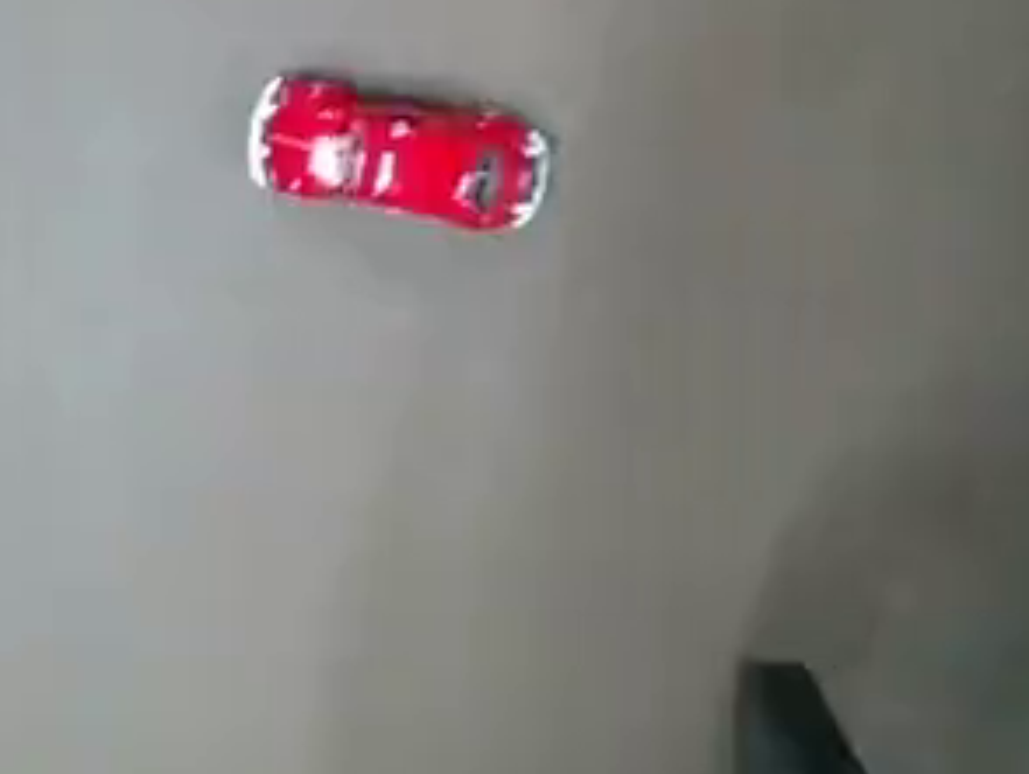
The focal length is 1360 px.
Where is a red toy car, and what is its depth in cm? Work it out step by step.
Position in the image: (463, 166)
Endpoints: (249, 125), (548, 181)
Apparent size = √((548 - 249)² + (181 - 125)²) = 304 px
Real size ≈ 12.1 cm
Distance from the camera = focal length · real size / apparent size = 1360 · 12.1 / 304 = 54.1 cm
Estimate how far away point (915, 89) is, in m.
0.547
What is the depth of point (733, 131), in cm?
55.2
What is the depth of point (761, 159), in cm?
55.4
